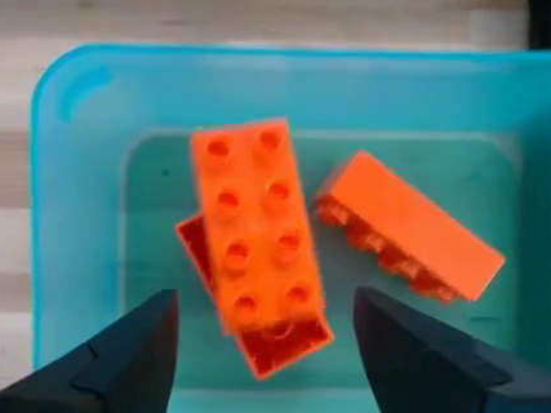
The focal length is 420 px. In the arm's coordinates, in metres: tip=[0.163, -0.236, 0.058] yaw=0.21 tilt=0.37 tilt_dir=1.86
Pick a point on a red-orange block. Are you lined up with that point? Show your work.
Red-orange block: pixel (276, 346)
Where the gripper would land: (269, 298)
Gap right in the image ≈ 0.003 m
Gap up in the image ≈ -0.017 m
Image right, in the arm's axes = (cos(yaw), sin(yaw)) = (cos(0.21), sin(0.21)) = (0.978, 0.208)
Image up, in the arm's axes = (-sin(yaw), cos(yaw)) = (-0.208, 0.978)
Move = gap right * image right + gap up * image up = 0.003 * (0.978, 0.208) + (-0.017) * (-0.208, 0.978) = (0.006, -0.016) m
Target = tip + move = (0.163, -0.236) + (0.006, -0.016) = (0.169, -0.252) m
Distance to move = sqrt(0.006^2 + (-0.016)^2) = 0.017 m
Lined up (within 0.02 m)? 0.017 < 0.02, so yes
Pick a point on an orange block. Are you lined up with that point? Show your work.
Orange block: pixel (250, 195)
Where the gripper would land: (269, 298)
Gap right in the image ≈ -0.006 m
Gap up in the image ≈ 0.030 m
Image right, in the arm's axes = (cos(yaw), sin(yaw)) = (cos(0.21), sin(0.21)) = (0.978, 0.208)
Image up, in the arm's axes = (-sin(yaw), cos(yaw)) = (-0.208, 0.978)
Move = gap right * image right + gap up * image up = -0.006 * (0.978, 0.208) + 0.030 * (-0.208, 0.978) = (-0.012, 0.028) m
Target = tip + move = (0.163, -0.236) + (-0.012, 0.028) = (0.151, -0.208) m
Distance to move = sqrt((-0.012)^2 + 0.028^2) = 0.030 m
Lined up (within 0.02 m)? 0.030 >= 0.02, so no
